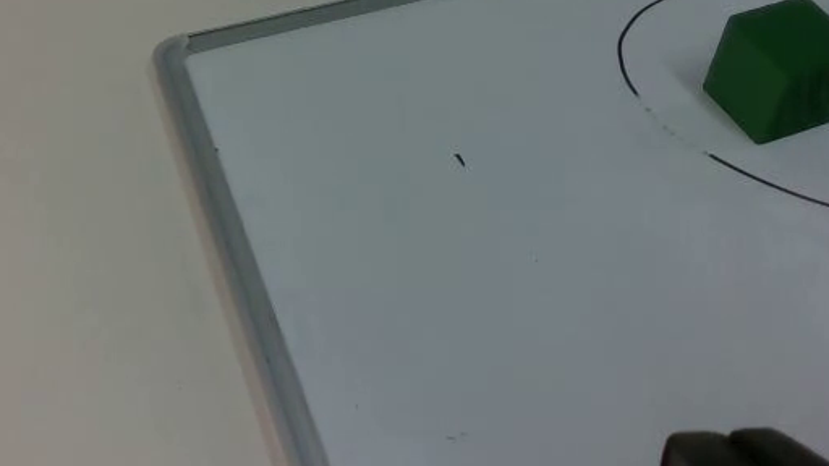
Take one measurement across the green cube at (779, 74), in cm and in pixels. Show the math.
Actual size ≈ 6.7 cm
Endpoints: (758, 9), (799, 132)
Size in pixels = sqrt((799 - 758)^2 + (132 - 9)^2) = 130 px
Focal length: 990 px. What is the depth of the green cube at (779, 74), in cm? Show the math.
Depth = focal length * actual size / size in pixels = 990 * 6.7 / 130 = 51.0 cm
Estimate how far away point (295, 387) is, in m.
0.43
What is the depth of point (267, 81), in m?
0.56
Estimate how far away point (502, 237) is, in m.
0.48
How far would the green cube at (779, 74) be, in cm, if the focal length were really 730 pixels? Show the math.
Depth = focal length * actual size / size in pixels = 730 * 6.7 / 130 = 37.6 cm
